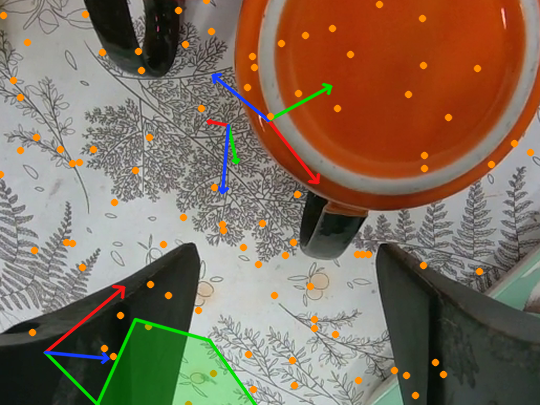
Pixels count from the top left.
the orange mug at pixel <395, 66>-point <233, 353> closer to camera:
the orange mug at pixel <395, 66>
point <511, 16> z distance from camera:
95mm
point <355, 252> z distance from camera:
208mm
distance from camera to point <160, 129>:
196mm
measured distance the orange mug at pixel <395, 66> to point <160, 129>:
126mm
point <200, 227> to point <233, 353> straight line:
77mm
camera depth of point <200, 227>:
210mm
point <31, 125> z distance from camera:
201mm
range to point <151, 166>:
202mm
